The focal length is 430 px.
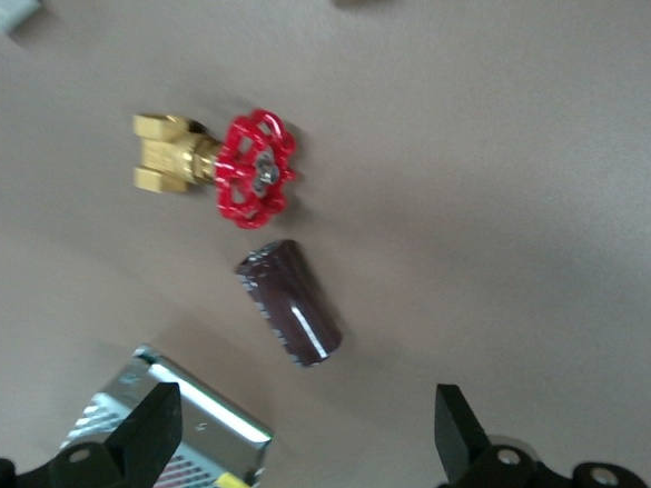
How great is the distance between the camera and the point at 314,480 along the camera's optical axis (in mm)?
277

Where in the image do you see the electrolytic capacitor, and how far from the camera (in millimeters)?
[292, 304], 211 millimeters

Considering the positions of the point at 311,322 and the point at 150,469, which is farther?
the point at 311,322

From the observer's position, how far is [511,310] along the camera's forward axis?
0.732 ft

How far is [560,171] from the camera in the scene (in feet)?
0.65

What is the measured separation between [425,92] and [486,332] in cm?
12.8

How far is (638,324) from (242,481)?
0.745 ft

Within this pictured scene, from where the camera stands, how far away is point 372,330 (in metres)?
0.24

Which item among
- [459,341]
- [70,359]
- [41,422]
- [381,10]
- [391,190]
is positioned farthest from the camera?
[41,422]

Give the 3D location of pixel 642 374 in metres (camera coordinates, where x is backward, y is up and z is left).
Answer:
(-0.224, -0.070, -0.169)

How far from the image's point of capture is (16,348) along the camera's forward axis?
275mm

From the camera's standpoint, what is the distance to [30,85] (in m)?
0.22

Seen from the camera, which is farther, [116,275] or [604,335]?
[116,275]

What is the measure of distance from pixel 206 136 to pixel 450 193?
0.12 meters

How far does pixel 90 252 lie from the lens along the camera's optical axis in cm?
24.6

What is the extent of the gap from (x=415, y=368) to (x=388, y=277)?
57 millimetres

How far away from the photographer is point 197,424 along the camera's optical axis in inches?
9.80

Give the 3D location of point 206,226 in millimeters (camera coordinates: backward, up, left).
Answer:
(-231, 9, 63)
